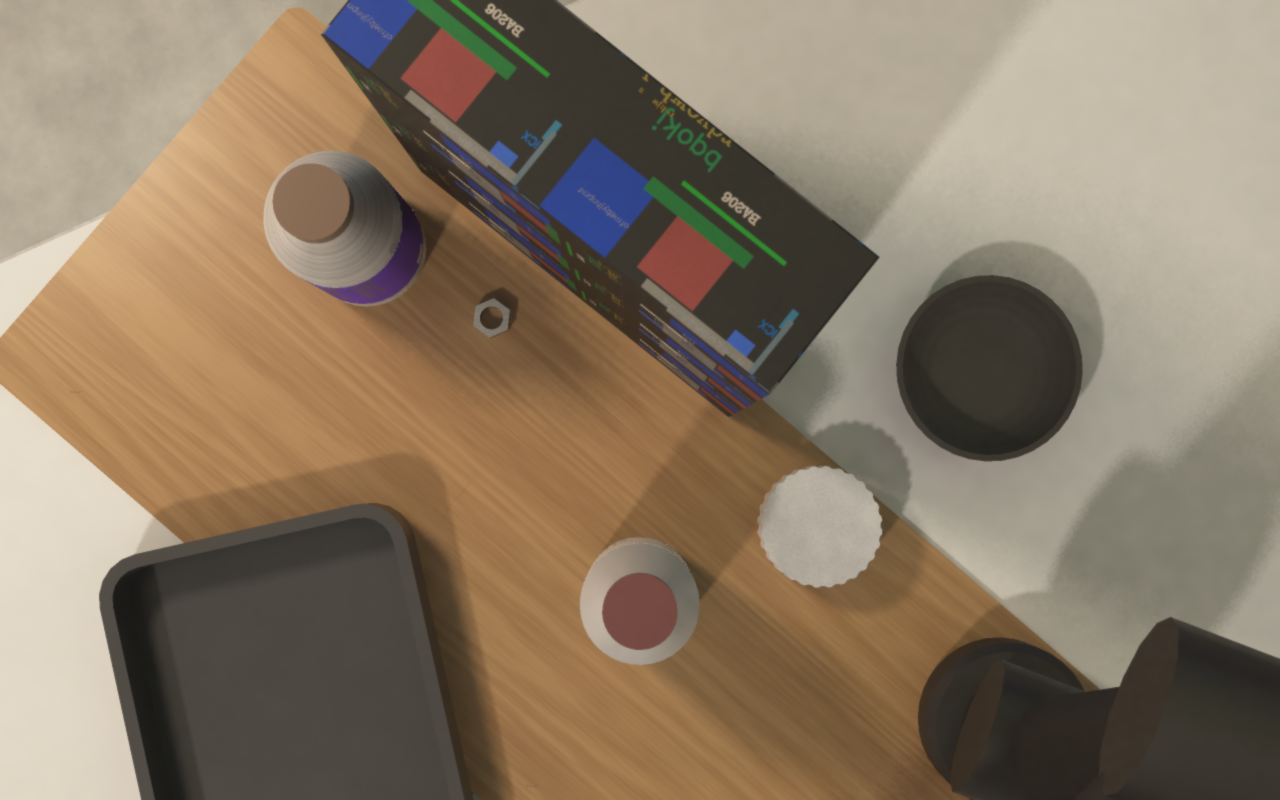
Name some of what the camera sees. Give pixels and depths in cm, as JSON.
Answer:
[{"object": "nut", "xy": [486, 306], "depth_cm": 95.3}, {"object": "bowl", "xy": [989, 368], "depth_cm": 96.0}]

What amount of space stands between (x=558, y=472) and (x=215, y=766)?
0.209 metres

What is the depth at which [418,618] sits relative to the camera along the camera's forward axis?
922 mm

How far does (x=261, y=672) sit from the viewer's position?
0.953 m

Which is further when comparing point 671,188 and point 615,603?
point 615,603

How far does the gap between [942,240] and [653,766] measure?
28.1 cm

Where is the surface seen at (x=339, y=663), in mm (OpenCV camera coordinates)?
(-140, 123, 953)

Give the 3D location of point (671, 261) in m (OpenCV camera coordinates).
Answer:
(0.010, -0.044, 0.655)

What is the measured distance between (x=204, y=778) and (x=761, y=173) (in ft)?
1.494

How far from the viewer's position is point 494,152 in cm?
65.6

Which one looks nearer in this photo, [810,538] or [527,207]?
[527,207]

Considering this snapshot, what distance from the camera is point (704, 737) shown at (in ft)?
3.135

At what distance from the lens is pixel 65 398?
96.0 centimetres

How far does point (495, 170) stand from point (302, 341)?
12.95 inches

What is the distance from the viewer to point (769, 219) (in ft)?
2.149

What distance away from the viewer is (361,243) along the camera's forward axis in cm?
83.0

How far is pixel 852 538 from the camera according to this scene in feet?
3.050

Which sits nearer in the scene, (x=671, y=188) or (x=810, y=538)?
(x=671, y=188)
